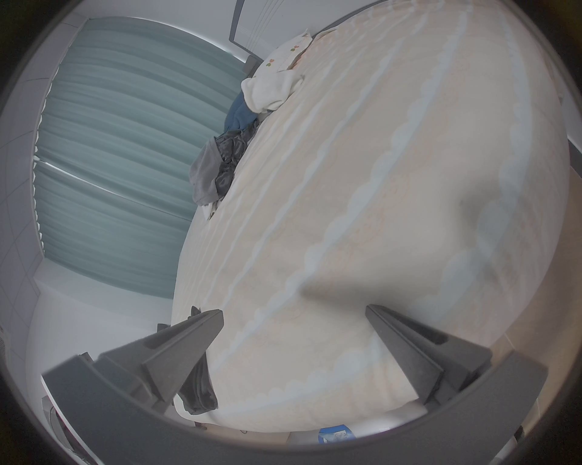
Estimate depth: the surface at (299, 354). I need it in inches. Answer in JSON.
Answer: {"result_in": 3.9}
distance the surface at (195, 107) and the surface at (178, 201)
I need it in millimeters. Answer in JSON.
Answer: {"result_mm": 951}
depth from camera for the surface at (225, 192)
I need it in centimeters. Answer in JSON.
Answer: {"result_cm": 42.9}
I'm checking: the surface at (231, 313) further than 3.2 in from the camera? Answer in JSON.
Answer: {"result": true}
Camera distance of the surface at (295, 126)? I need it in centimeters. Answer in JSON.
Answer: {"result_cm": 21.9}
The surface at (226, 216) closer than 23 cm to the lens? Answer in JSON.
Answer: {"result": false}
